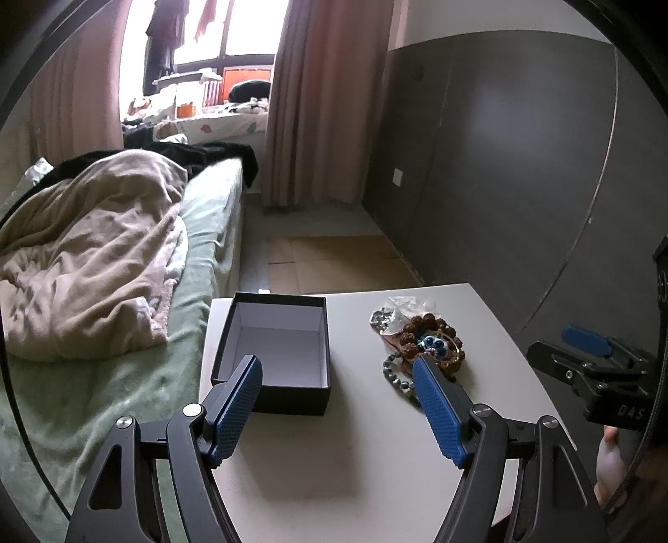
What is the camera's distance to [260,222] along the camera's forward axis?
143.1cm

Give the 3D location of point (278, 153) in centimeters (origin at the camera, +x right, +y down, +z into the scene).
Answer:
(-33.2, -78.0, 130.5)

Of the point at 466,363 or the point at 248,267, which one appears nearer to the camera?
the point at 466,363

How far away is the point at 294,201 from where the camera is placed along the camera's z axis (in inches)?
60.24

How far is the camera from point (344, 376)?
10.68 inches

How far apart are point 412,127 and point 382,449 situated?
4.338 feet

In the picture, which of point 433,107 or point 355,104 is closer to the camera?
point 433,107

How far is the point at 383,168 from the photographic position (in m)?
1.401

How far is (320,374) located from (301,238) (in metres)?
1.152

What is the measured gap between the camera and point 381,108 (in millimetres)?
1260

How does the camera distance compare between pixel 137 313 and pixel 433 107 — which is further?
pixel 433 107

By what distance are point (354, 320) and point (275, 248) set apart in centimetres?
99.2

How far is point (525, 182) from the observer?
1.810 feet

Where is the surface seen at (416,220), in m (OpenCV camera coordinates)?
(0.383, -0.328, 1.155)

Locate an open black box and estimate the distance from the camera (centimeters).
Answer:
(276,351), 28.0 centimeters

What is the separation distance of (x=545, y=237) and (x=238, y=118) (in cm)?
161.0

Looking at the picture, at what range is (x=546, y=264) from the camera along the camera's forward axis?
523 millimetres

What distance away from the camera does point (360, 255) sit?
1.280 meters
